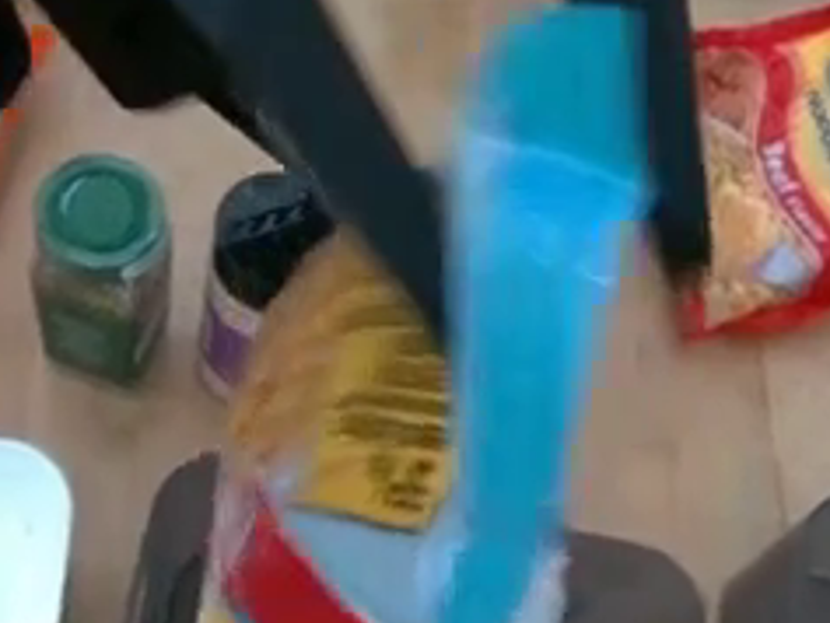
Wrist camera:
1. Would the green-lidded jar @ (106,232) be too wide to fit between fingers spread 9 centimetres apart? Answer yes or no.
No.
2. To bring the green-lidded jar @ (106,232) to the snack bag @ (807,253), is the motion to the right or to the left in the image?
Right.
